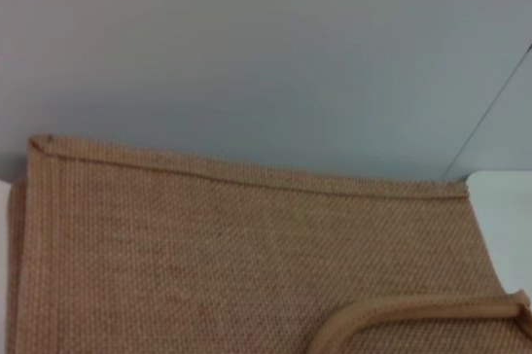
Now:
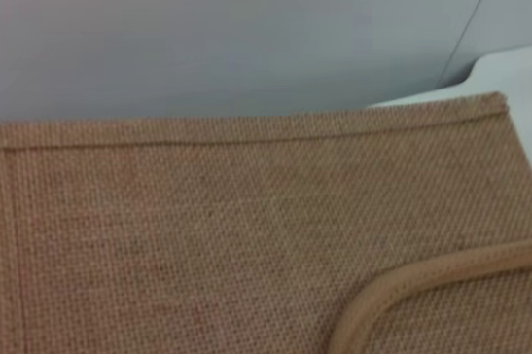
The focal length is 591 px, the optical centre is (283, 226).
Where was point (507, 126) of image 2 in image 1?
[467, 208]
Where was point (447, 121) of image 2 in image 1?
[419, 197]
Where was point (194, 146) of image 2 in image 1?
[211, 180]
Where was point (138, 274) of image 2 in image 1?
[156, 270]
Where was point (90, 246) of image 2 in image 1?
[119, 241]
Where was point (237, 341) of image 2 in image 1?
[234, 335]
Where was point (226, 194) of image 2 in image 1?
[234, 221]
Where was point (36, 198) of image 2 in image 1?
[79, 198]
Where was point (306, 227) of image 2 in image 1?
[298, 257]
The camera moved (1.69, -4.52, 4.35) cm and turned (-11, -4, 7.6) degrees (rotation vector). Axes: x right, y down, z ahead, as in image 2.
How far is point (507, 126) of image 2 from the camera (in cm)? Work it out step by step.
Same point in image 1: (467, 208)
Lens distortion: small
Without the rotation = (467, 208) rotated by (11, 4, -7.6) degrees = (507, 62)
Disparity in y = 62 − 126 = -64 px
Pixels from centre = 62 − 226 = -164 px
Depth = (focal length × move down − pixels from centre × move ahead) / disparity = (591 × (-4.52) − (-164) × 4.35) / (-64) = (-2671.32 − (-713.4)) / (-64) = -1957.92 / (-64) = 30.6 cm
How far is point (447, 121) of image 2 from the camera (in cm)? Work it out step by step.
Same point in image 1: (419, 197)
Lens distortion: small
Without the rotation = (419, 197) rotated by (11, 4, -7.6) degrees = (455, 58)
Disparity in y = 58 − 121 = -63 px
Pixels from centre = 58 − 226 = -168 px
Depth = (focal length × move down − pixels from centre × move ahead) / disparity = (591 × (-4.52) − (-168) × 4.35) / (-63) = (-2671.32 − (-730.8)) / (-63) = -1940.52 / (-63) = 30.8 cm
